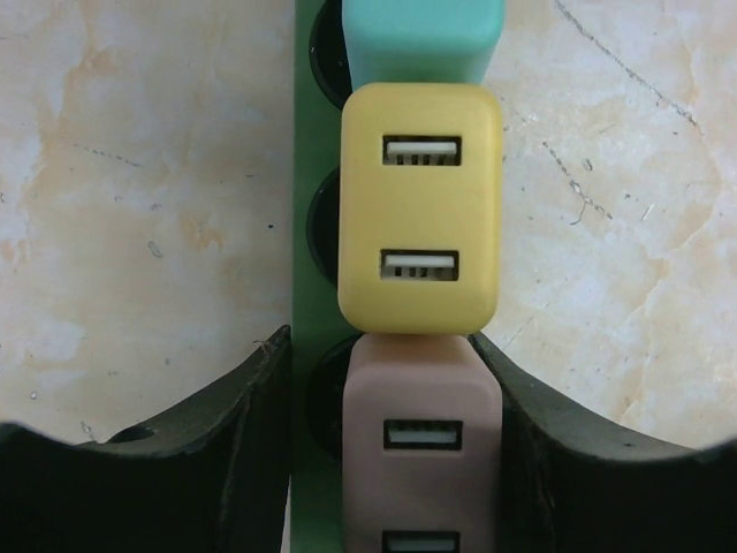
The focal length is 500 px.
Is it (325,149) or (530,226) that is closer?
(325,149)

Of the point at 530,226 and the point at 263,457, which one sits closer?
the point at 263,457

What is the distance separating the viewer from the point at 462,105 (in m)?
0.08

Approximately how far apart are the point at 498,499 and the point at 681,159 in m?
0.13

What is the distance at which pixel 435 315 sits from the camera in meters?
0.08

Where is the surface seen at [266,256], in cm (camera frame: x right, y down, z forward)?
(-3.1, -0.6, 15.5)

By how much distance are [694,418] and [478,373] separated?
12.0 centimetres

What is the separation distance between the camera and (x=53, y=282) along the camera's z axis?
15.6 cm

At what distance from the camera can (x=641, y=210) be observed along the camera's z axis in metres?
0.15

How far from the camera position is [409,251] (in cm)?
7.9

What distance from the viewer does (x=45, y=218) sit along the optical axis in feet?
0.51

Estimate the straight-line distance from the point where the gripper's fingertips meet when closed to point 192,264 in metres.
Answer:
0.06

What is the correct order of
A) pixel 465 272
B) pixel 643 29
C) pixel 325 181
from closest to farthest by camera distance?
1. pixel 465 272
2. pixel 325 181
3. pixel 643 29

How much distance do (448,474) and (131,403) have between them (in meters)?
0.12

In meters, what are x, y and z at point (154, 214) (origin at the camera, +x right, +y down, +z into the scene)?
(-0.066, -0.019, 0.155)

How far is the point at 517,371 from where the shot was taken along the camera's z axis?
0.357 feet

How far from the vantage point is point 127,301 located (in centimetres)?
15.6

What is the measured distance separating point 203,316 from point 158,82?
73 mm

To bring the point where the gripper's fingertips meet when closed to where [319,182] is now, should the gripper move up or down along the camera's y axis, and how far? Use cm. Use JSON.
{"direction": "up", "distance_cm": 4.3}

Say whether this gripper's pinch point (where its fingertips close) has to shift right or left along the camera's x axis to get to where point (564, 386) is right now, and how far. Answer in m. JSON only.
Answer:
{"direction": "right", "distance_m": 0.059}

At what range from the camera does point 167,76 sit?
6.02 inches

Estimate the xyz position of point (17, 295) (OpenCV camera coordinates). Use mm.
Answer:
(-109, 6, 156)

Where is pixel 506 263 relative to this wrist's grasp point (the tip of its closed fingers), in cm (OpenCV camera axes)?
(3.9, -2.3, 0.6)

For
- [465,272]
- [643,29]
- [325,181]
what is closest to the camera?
[465,272]

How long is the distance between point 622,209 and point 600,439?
0.11 meters
